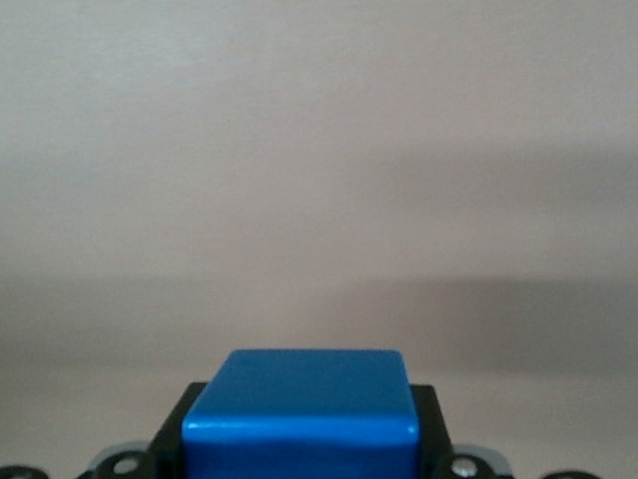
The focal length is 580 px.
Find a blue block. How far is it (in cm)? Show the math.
Pixel: (300, 439)
Edge pixels: (185, 456), (418, 456)
Size in the image = 418 − 185 = 233 px
Real size ≈ 5.0 cm
Depth = focal length × real size ÷ size in the image = 580 × 5.0 ÷ 233 = 12.4 cm
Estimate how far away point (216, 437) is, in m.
0.125
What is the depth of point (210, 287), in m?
0.322
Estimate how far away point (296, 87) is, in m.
0.298
